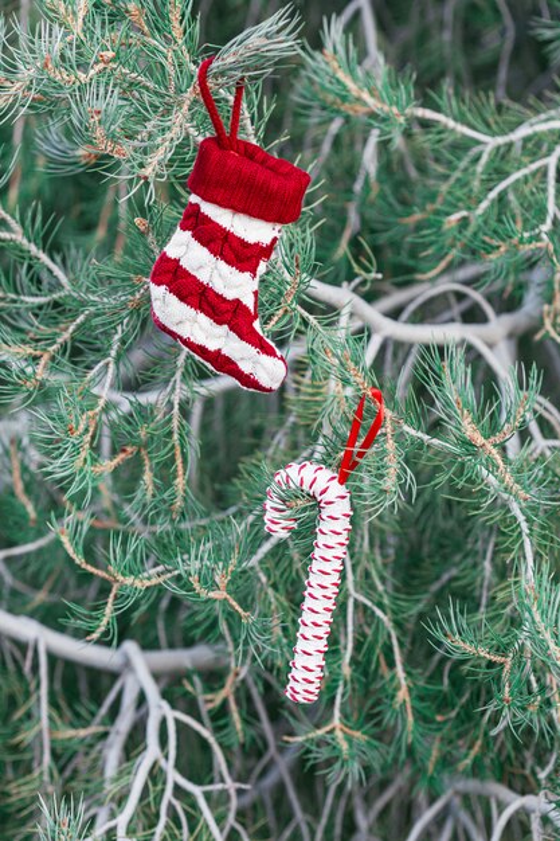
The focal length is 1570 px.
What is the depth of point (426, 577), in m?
1.06
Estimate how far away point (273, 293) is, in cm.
83.2
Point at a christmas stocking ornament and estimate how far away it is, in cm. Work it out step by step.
Pixel: (226, 251)
Edges: (218, 370), (239, 85)
Size in pixels = √((239 − 218)² + (370 − 85)²) = 286 px
True size ≈ 14.4 cm
Depth = focal length × true size ÷ size in pixels = 1570 × 14.4 ÷ 286 = 79.0 cm
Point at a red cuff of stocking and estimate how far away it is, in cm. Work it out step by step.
Pixel: (249, 180)
Edges: (195, 163), (302, 199)
Size in pixels = √((302 − 195)² + (199 − 163)²) = 113 px
True size ≈ 5.6 cm
Depth = focal length × true size ÷ size in pixels = 1570 × 5.6 ÷ 113 = 77.8 cm
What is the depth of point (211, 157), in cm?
77.1
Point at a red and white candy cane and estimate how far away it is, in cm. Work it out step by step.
Pixel: (321, 552)
Edges: (300, 703), (372, 388)
Size in pixels = √((372 − 300)² + (703 − 388)²) = 323 px
True size ≈ 16.9 cm
Depth = focal length × true size ÷ size in pixels = 1570 × 16.9 ÷ 323 = 82.1 cm
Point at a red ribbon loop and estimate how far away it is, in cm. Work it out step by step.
Pixel: (355, 431)
Edges: (341, 484), (378, 388)
Size in pixels = √((378 − 341)² + (484 − 388)²) = 103 px
True size ≈ 5.3 cm
Depth = focal length × true size ÷ size in pixels = 1570 × 5.3 ÷ 103 = 80.8 cm
